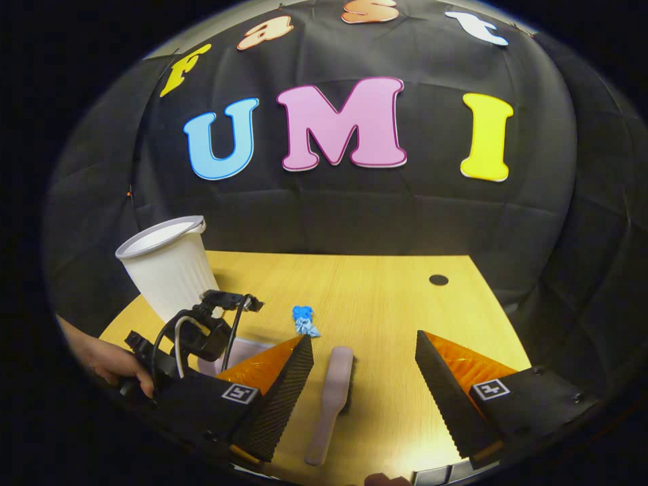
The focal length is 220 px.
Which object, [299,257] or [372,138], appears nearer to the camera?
[372,138]

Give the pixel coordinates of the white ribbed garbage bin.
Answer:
(170, 264)

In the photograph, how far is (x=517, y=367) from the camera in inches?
7.62

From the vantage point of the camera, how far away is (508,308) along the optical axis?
0.60 meters

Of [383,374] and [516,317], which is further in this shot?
[516,317]

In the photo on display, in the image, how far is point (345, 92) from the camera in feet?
1.40

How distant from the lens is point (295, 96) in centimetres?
46.2

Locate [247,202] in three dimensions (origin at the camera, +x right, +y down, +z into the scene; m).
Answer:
(-0.255, -0.150, 0.667)

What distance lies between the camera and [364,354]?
1.057 feet

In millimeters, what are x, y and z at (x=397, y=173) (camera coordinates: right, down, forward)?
(183, -207, 506)

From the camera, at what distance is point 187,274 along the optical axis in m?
0.38

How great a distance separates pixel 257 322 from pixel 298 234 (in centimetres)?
34.7

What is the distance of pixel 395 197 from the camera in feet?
1.77

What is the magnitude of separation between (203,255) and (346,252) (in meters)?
0.42

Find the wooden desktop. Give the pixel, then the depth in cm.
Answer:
[371,283], 53.1 cm

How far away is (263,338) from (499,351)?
45.8cm

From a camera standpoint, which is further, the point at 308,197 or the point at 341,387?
the point at 308,197

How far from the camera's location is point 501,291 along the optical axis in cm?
57.8

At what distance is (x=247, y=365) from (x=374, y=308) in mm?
384
